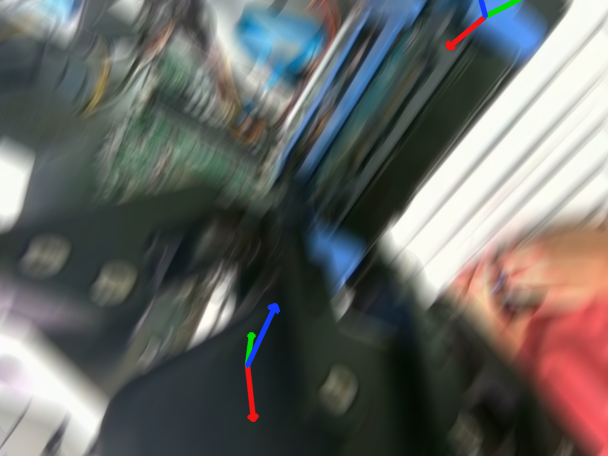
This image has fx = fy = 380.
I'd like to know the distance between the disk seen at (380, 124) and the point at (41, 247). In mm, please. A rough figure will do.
95

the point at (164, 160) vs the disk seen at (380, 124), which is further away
point at (164, 160)

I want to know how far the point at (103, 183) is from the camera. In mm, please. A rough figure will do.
460

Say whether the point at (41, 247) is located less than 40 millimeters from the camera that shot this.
nope

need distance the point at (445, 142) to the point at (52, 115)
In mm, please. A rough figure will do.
385

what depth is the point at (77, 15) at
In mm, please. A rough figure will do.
240

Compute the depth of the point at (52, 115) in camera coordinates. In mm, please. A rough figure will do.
358

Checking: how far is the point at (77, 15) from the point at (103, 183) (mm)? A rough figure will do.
256

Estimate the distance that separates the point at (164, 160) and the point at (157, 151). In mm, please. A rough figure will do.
12

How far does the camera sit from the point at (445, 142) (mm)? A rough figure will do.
113

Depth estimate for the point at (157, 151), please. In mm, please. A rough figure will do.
429

